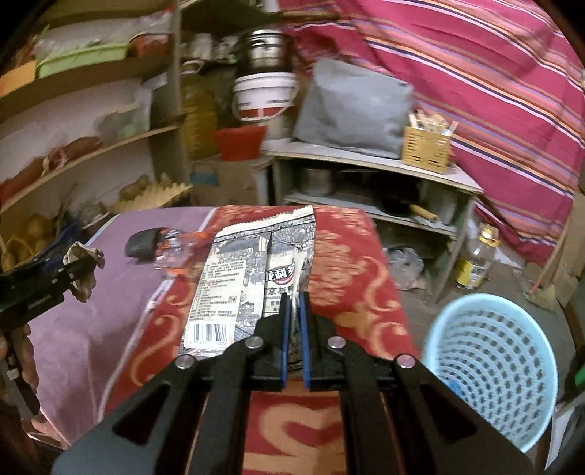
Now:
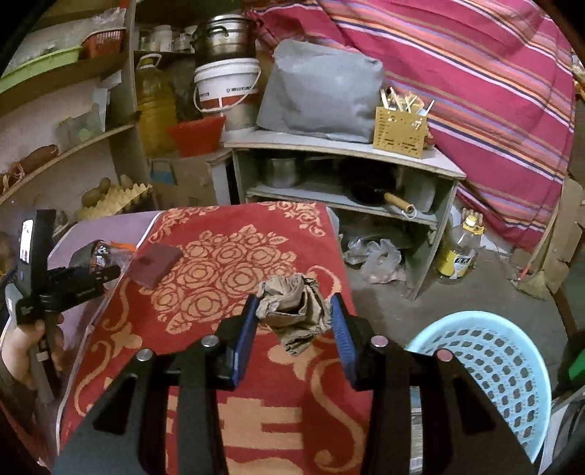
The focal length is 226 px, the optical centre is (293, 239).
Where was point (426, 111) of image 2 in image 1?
[451, 132]
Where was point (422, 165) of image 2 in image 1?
[444, 180]
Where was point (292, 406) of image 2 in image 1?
hidden
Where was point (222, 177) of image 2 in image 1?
[262, 182]
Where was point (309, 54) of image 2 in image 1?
[347, 74]
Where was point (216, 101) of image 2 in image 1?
[255, 111]
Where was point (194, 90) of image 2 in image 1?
[233, 99]
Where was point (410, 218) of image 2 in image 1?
[433, 228]
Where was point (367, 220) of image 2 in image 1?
[391, 230]
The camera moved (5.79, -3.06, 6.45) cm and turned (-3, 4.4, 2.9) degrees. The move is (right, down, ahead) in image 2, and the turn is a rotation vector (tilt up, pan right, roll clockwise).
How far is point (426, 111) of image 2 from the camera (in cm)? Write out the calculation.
Same point in image 1: (451, 132)
Lens distortion: too large to triangulate
Depth ~ 51.4 cm
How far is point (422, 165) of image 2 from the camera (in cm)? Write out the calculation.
Same point in image 1: (444, 180)
Lens distortion: too large to triangulate
Depth ~ 53.5 cm
